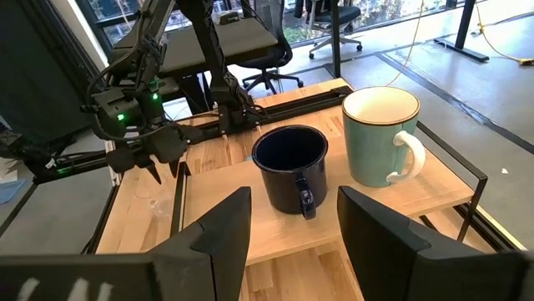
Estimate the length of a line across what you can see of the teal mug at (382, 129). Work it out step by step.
Physical span ≈ 14.0 cm
Endpoints: (378, 87), (389, 185)
Apparent span = √((389 − 378)² + (185 − 87)²) = 99 px
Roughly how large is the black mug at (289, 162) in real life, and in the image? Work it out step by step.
Physical span ≈ 12.6 cm
Endpoints: (288, 213), (290, 125)
Apparent span = √((290 − 288)² + (213 − 125)²) = 88 px
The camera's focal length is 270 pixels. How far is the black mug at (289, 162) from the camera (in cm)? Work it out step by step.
Distance from the camera = focal length × physical span / apparent span = 270 × 12.6 / 88 = 38.7 cm
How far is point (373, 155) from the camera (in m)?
0.357
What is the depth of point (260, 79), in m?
3.074
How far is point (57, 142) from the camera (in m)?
2.819
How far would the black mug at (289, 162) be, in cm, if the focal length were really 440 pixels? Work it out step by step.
Distance from the camera = focal length × physical span / apparent span = 440 × 12.6 / 88 = 63.0 cm
